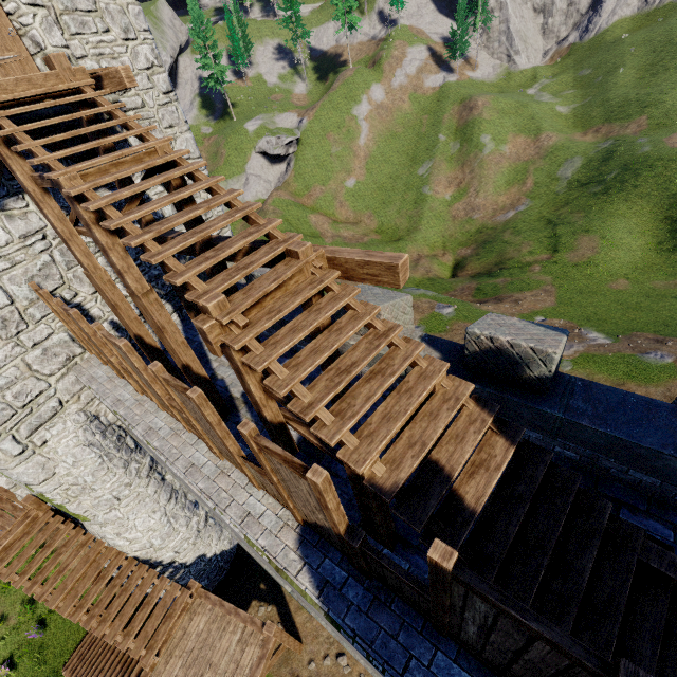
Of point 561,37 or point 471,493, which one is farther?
point 561,37

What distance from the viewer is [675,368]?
19.6m

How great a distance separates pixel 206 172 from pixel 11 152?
289 inches

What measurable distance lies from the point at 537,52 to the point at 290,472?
85007mm

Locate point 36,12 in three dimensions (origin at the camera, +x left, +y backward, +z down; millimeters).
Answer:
(6440, -7219, -6959)

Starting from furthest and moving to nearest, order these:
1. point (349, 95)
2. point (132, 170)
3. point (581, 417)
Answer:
point (349, 95), point (581, 417), point (132, 170)

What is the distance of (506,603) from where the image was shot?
80.5 inches

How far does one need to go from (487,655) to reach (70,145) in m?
11.9

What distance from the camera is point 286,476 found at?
140 inches

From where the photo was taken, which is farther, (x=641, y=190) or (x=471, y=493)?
(x=641, y=190)

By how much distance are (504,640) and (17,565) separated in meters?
13.4

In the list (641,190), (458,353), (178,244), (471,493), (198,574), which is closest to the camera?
(471,493)

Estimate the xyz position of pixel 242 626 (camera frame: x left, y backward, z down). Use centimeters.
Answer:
(278, -981, 836)

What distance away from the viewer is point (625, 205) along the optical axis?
119ft

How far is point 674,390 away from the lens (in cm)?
1827

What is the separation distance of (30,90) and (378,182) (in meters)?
53.4

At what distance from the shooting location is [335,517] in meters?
3.17

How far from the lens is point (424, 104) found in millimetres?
57031

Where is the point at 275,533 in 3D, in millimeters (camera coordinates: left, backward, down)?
(868, -4668, 2691)

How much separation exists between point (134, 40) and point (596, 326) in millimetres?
31322

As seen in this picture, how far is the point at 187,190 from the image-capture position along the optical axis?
478 centimetres

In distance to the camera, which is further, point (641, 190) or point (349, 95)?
point (349, 95)

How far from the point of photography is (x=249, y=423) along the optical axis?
3.36 metres
